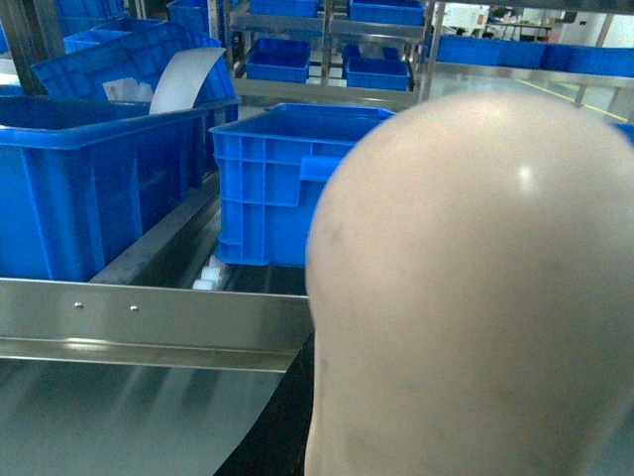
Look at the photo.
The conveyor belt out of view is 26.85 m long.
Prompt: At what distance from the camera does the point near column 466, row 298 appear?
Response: about 2.3 inches

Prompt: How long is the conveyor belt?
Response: 26.85 m

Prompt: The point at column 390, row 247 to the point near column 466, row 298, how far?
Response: about 0.5 inches

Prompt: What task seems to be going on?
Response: A robot or hand-held gripper seems to be handling items around storage bins.

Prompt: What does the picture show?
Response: A large, smooth, pale rounded object fills the right foreground, with blue plastic bins on metal racks behind it.

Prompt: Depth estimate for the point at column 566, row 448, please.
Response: about 2.4 inches

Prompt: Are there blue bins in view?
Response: Yes, there are several blue bins.

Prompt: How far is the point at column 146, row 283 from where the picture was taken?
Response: about 17.9 inches

